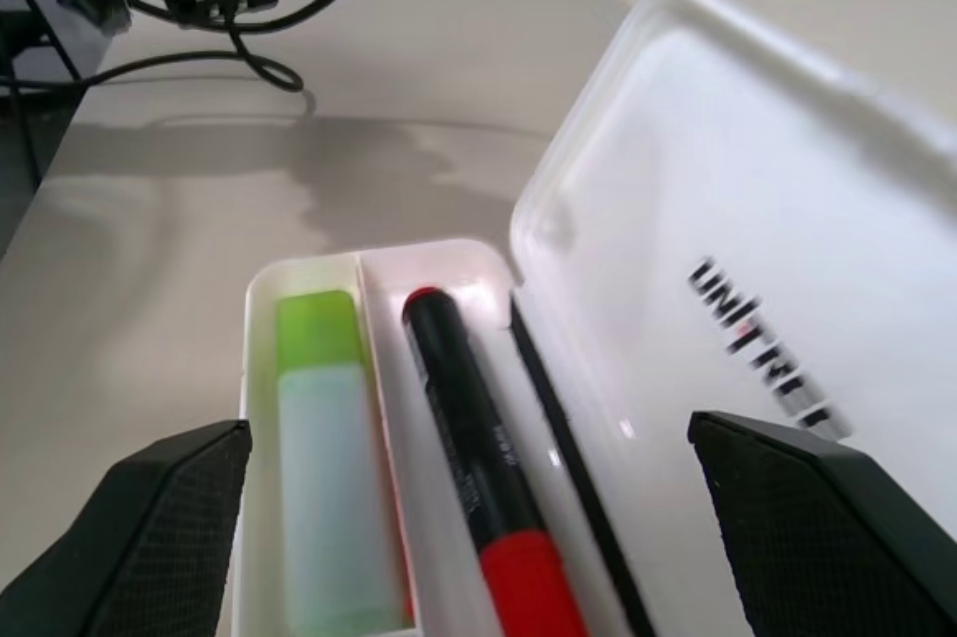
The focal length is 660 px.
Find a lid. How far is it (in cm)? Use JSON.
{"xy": [735, 228], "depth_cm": 15.5}
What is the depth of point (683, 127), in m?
0.172
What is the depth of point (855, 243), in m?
0.128
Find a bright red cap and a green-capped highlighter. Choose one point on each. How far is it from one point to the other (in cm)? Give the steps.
Bright red cap: at (545, 629), depth: about 15.1 cm
Green-capped highlighter: at (342, 583), depth: about 17.3 cm
Difference in the image plane: about 5.0 cm
Depth difference = 17.3 - 15.1 = 2.2 cm
Total distance = sqrt(difference in the image plane^2 + depth difference^2) = sqrt(5.0^2 + 2.2^2) = 5.5 cm
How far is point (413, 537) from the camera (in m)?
0.186
